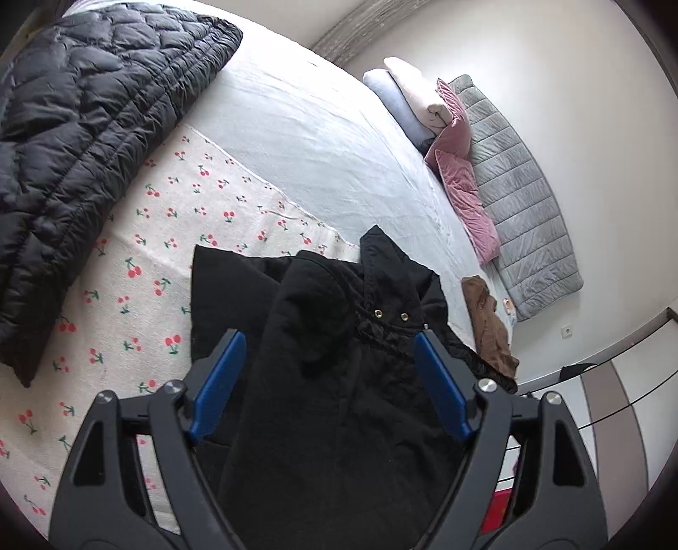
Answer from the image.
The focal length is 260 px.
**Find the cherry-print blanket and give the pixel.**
127,262

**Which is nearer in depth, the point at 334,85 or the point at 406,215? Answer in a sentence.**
The point at 406,215 is closer.

